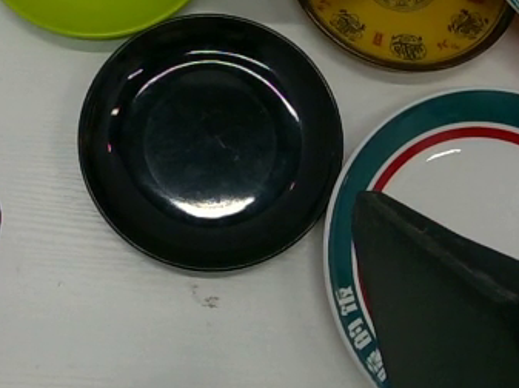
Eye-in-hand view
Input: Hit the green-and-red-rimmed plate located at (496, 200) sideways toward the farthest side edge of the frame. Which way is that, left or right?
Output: left
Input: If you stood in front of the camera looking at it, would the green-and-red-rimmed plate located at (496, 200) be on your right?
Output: no
